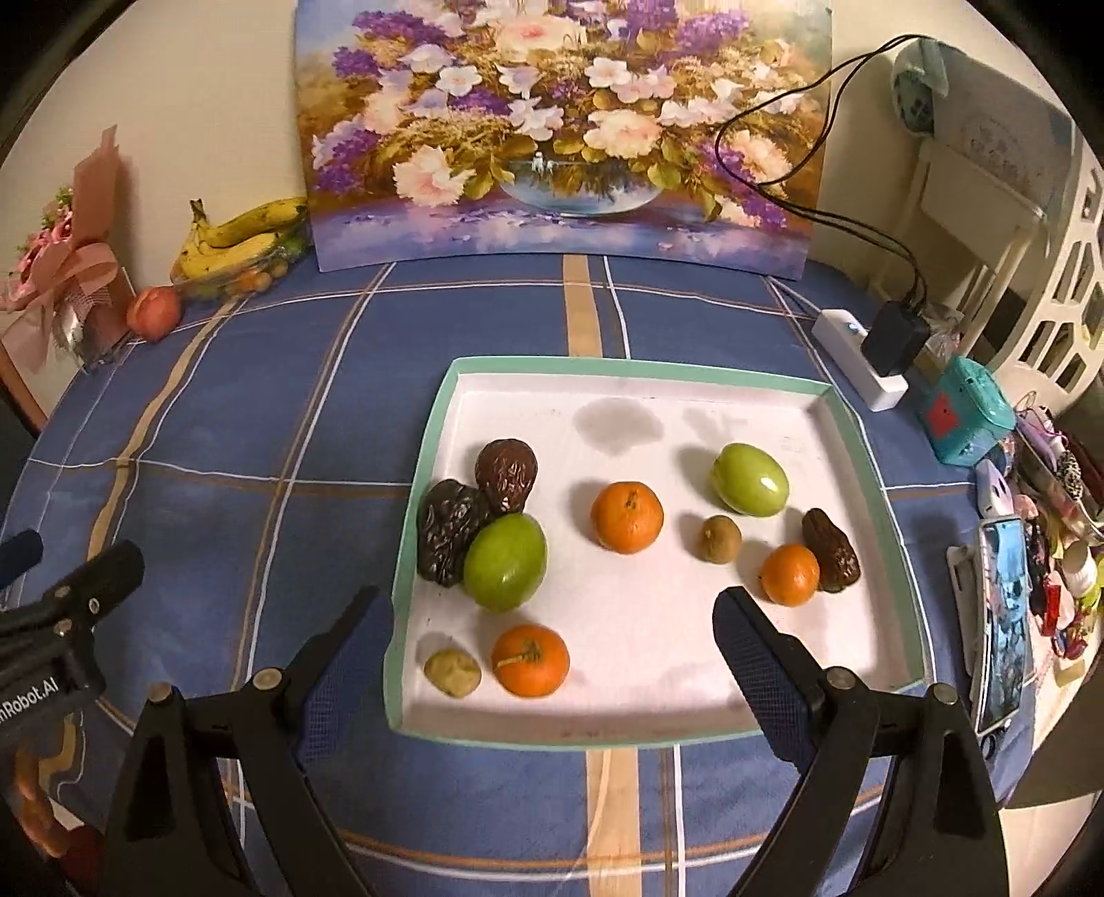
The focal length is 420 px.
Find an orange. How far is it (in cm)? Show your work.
Pixel: (626, 512)
Edges: (616, 482), (638, 551)
Apparent size = √((638 − 616)² + (551 − 482)²) = 72 px
Actual size ≈ 3.7 cm
Distance from the camera = focal length × actual size / apparent size = 420 × 3.7 / 72 = 21.6 cm
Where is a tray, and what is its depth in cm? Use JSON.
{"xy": [649, 677], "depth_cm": 19.0}
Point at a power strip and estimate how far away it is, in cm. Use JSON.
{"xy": [837, 331], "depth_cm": 32.7}
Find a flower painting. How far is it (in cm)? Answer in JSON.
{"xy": [457, 125], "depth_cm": 31.0}
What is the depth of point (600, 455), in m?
0.265
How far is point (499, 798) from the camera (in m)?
0.155
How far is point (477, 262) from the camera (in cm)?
40.3
